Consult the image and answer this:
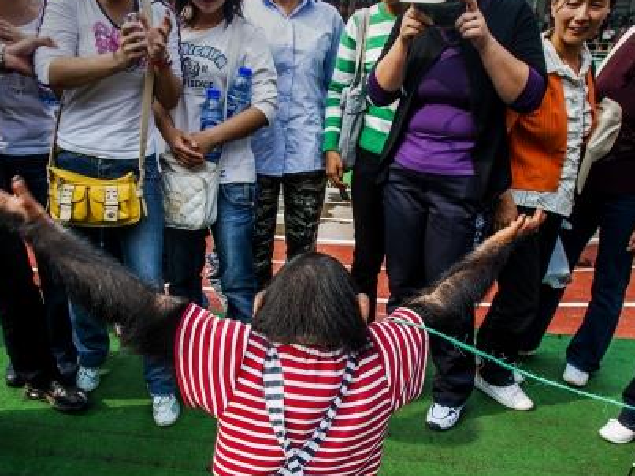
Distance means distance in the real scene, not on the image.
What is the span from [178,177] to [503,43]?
1515 millimetres

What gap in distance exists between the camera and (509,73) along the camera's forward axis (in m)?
2.47

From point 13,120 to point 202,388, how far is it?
7.37ft

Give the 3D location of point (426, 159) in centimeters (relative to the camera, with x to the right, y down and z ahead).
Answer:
(49, -35, 281)

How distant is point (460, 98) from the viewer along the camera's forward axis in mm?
2721

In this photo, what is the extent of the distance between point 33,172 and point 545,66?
2.50m

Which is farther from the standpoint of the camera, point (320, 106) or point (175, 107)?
point (320, 106)

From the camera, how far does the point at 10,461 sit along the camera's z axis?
2.67 metres

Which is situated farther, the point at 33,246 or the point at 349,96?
the point at 349,96

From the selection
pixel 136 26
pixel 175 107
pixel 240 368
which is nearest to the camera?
pixel 240 368

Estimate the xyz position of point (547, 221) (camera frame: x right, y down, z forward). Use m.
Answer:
(1.17, -0.08, 3.19)

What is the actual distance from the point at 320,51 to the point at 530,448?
7.64 feet

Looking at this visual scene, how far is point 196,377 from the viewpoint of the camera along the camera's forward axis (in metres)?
1.48

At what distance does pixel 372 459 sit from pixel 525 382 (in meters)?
2.42

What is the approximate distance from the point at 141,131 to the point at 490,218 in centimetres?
165

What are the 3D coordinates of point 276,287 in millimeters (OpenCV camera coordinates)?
(-102, 124, 1515)

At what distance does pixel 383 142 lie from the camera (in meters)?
3.03

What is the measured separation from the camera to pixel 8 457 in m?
2.69

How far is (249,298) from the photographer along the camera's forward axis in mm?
3191

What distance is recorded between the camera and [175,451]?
282 centimetres

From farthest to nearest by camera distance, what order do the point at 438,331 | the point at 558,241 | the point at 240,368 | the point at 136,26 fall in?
the point at 558,241
the point at 136,26
the point at 438,331
the point at 240,368

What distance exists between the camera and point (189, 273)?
303 centimetres
